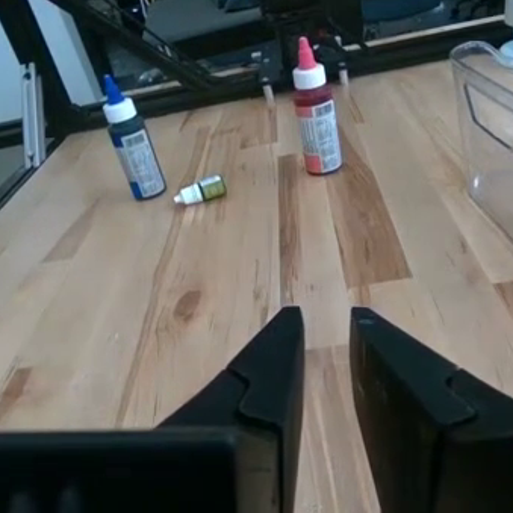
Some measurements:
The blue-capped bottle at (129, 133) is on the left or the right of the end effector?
left
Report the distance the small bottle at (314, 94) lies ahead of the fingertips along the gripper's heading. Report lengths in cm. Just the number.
34.9
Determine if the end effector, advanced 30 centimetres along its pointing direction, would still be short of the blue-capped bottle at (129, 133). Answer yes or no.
yes
